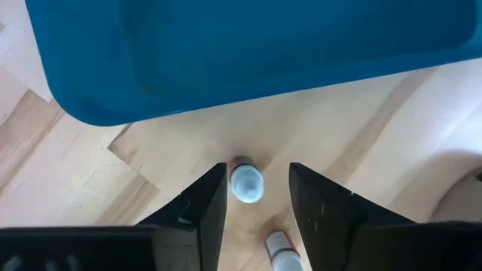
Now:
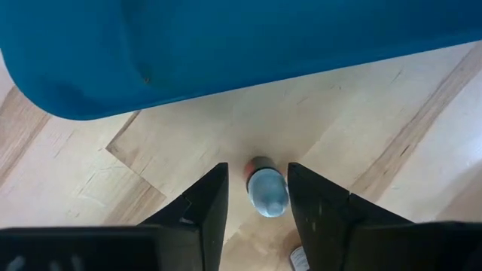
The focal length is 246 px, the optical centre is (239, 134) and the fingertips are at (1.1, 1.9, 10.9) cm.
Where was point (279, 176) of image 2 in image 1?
[256, 170]
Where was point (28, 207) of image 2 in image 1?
[35, 200]
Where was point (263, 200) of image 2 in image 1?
[243, 190]
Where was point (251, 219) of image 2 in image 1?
[232, 207]
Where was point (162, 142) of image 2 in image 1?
[157, 143]
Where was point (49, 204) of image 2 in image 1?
[55, 197]
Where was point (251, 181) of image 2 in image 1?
[233, 175]
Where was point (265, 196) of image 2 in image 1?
[244, 186]
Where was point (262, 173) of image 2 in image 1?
[242, 168]
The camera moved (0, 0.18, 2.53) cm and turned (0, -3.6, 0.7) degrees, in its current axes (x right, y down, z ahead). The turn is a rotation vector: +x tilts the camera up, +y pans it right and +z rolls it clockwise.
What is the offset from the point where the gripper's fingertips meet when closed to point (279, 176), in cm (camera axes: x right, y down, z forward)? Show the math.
In image 1: (256, 170)
Lens distortion: small
Without the rotation = (256, 170) rotated by (0, 3.6, -0.7) degrees = (272, 170)
Shift in x = 272 - 279 = -7 px, too small to triangulate
Estimated depth ≈ 11.1 cm
Right of the camera = (x - centre x) × depth / focal length = (279 - 239) × 11.1 / 246 = 1.8 cm
Down from the camera = (y - centre y) × depth / focal length = (176 - 134) × 11.1 / 246 = 1.9 cm
Offset = (right, down, depth) - fingertips = (1.8, 1.9, 11.1) - (1.1, 1.9, 10.9) = (0.7, 0.0, 0.2) cm
Would closing now pinch that exact spot? yes
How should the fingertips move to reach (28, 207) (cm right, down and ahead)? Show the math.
In image 1: (35, 200)
Lens distortion: small
Without the rotation = (35, 200) rotated by (0, 3.6, -0.7) degrees = (61, 199)
Shift in x = 61 - 28 = 33 px
Pixels from centre = 61 - 239 = -178 px
Depth = (focal length × move right - pixels from centre × move ahead) / shift = (246 × 0 - (-178) × 2.53) / 33 = (0 - (-450.34)) / 33 = 450.34 / 33 = 13.6 cm
Right of the camera = (x - centre x) × depth / focal length = (28 - 239) × 13.6 / 246 = -11.7 cm
Down from the camera = (y - centre y) × depth / focal length = (207 - 134) × 13.6 / 246 = 4.0 cm
Offset = (right, down, depth) - fingertips = (-11.7, 4.0, 13.6) - (1.1, 1.9, 10.9) = (-12.8, 2.1, 2.7) cm
Would closing now pinch that exact spot? no
